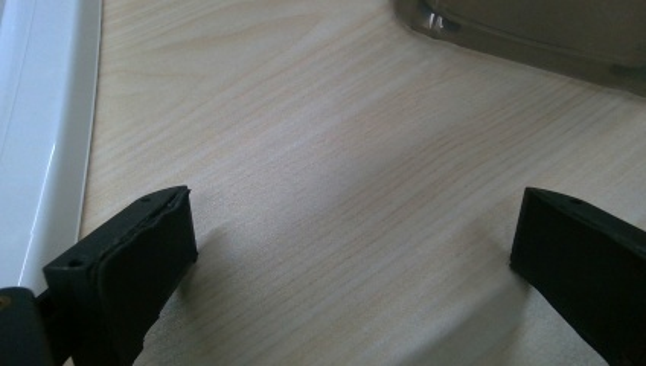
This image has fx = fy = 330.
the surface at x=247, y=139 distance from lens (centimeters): 11.7
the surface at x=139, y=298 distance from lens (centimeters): 6.6
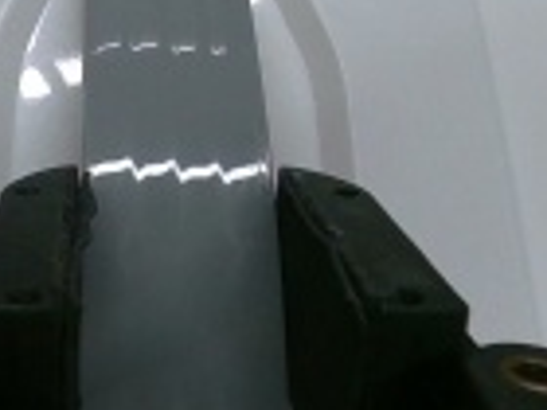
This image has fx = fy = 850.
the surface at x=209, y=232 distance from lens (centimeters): 9.8
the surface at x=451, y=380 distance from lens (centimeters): 7.6
